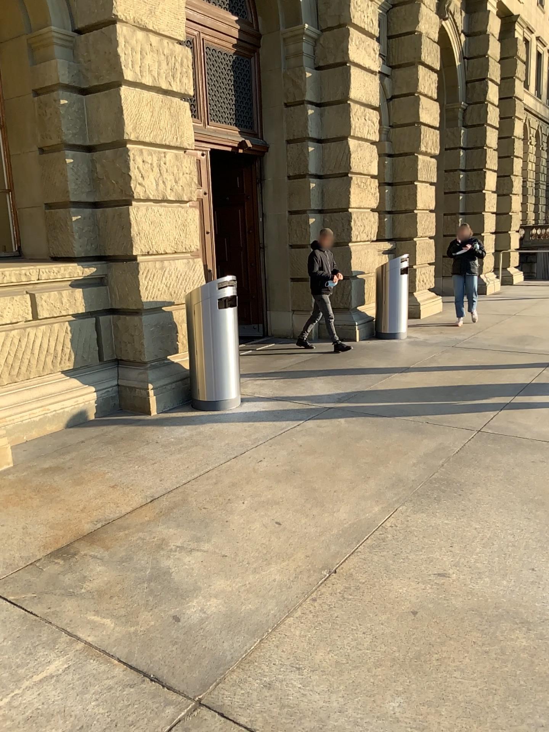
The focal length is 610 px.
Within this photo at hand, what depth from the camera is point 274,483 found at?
4.10 metres

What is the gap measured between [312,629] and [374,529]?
37.0 inches

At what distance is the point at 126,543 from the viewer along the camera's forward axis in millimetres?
3361

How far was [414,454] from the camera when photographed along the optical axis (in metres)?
4.49

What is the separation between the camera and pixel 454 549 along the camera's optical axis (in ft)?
10.4

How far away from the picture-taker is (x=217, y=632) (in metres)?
2.60

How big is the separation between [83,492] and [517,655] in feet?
9.24

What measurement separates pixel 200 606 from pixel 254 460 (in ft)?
5.95

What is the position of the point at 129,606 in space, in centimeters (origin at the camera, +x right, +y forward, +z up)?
(-66, 279, -114)

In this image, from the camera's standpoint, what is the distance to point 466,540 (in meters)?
3.25

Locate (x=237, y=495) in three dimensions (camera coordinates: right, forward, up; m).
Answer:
(-0.23, 3.95, -0.89)

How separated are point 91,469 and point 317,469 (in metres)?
1.69

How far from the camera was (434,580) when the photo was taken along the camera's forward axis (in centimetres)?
291

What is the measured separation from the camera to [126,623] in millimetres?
2664

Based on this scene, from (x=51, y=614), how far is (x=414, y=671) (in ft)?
5.21

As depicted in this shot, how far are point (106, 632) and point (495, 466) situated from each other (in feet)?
9.07

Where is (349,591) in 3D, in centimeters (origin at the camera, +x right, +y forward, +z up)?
(35, 284, -110)

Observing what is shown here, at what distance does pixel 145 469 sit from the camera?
14.7ft
